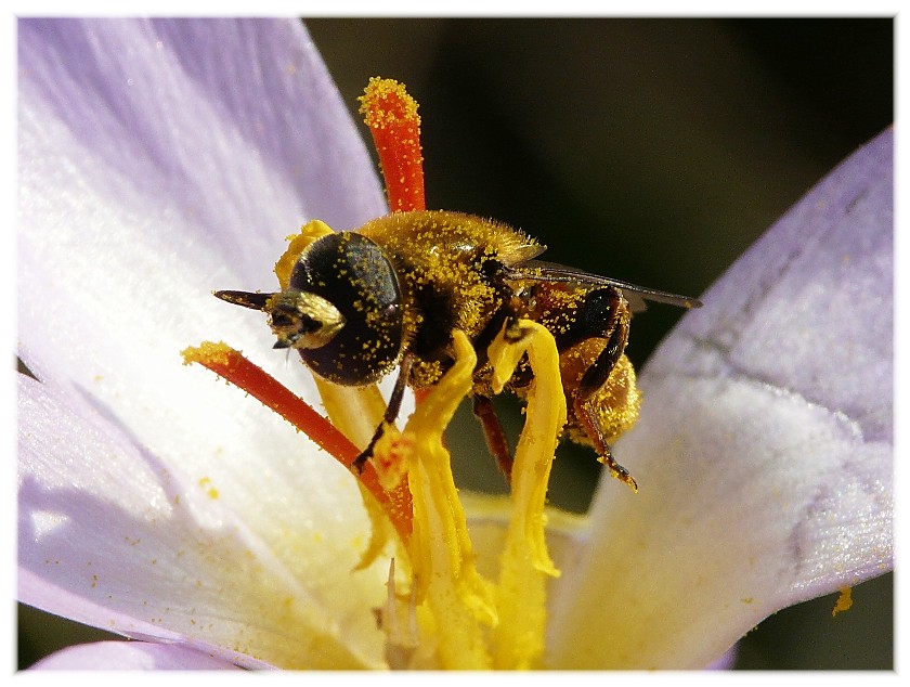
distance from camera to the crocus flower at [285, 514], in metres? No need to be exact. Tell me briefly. From the viewpoint of this photo, the crocus flower at [285, 514] is 0.05m away.
